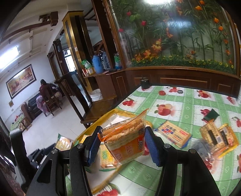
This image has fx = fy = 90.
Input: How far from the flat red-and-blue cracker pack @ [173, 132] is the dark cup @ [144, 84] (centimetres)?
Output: 39.6
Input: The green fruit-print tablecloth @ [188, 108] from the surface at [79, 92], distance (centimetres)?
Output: 103.9
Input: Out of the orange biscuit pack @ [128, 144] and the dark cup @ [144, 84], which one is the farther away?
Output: dark cup
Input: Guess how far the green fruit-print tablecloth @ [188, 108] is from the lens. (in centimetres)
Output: 33.7
